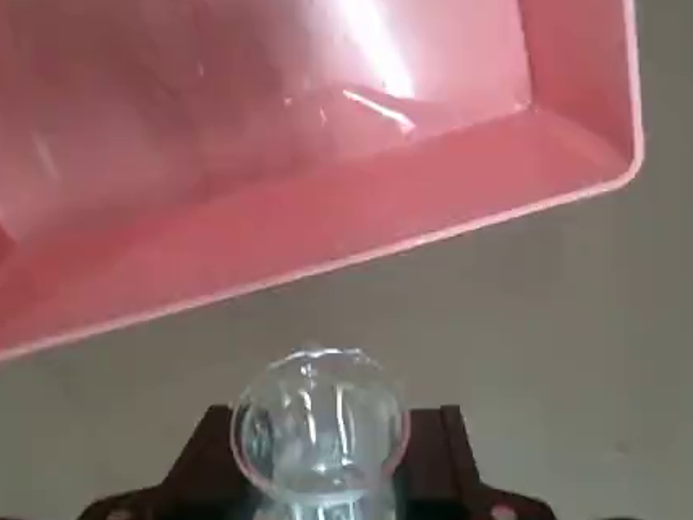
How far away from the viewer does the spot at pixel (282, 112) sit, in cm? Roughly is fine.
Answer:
33 cm.
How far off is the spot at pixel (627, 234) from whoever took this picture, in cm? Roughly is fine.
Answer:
39 cm.
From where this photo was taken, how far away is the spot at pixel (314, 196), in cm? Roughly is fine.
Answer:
32 cm.
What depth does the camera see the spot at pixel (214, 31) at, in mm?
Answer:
310 mm.
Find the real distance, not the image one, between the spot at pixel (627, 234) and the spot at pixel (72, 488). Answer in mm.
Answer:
408 mm.
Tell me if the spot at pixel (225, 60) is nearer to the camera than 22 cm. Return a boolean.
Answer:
False
